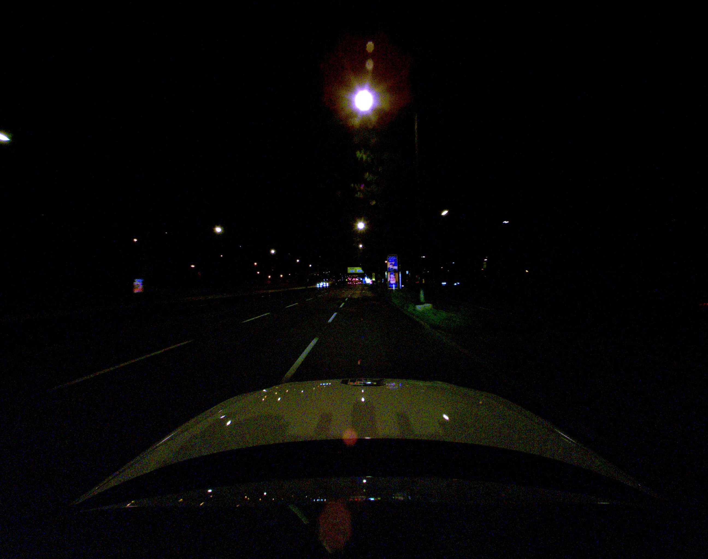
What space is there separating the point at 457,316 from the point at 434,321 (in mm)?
765

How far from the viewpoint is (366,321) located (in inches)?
393

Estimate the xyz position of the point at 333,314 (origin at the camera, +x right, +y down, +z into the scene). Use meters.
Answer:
(-1.18, 1.63, 12.16)

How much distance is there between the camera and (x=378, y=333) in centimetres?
759

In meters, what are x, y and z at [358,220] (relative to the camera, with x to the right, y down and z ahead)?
(-0.05, -3.81, 17.68)

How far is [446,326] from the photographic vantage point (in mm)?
8196

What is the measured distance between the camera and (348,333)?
7.55 meters

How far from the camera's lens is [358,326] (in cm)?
878

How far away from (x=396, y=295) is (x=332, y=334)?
43.7 ft

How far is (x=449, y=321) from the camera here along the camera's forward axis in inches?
329

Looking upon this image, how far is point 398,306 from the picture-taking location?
15.1m

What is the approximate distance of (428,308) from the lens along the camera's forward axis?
9772 millimetres

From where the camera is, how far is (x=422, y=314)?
10.3 metres

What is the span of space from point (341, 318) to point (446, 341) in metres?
5.13

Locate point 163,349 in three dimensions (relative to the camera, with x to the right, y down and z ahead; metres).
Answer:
(-4.27, 1.55, 5.78)

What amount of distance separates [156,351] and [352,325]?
208 inches
